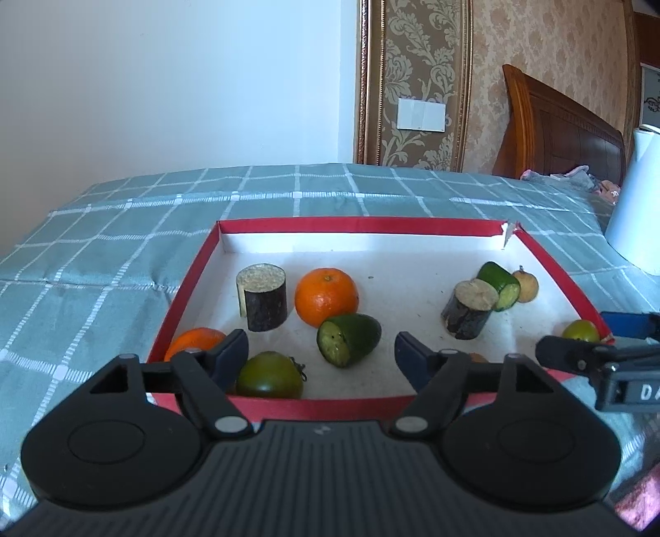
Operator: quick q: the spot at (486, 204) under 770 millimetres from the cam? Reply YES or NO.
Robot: YES
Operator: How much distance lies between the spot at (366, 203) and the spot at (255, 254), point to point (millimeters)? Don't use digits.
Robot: one hundred ninety-two millimetres
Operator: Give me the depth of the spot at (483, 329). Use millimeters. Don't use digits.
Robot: two hundred nine millimetres
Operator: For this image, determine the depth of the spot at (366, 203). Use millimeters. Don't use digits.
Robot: four hundred sixteen millimetres
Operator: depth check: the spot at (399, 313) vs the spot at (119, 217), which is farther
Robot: the spot at (119, 217)
